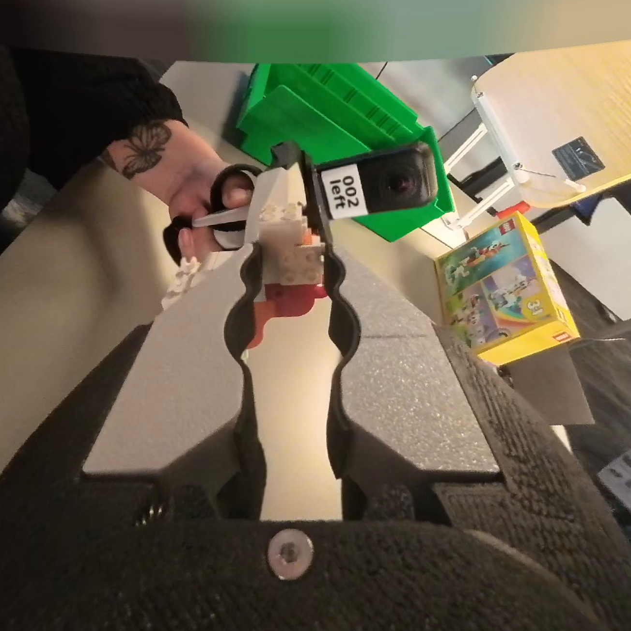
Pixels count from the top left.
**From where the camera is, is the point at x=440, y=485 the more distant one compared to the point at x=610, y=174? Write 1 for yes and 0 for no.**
0

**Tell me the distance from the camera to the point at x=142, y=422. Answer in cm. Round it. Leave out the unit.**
7

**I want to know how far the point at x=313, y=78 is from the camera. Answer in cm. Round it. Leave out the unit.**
57

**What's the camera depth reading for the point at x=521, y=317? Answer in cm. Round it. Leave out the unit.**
49

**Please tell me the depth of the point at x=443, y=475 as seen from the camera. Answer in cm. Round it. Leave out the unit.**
7

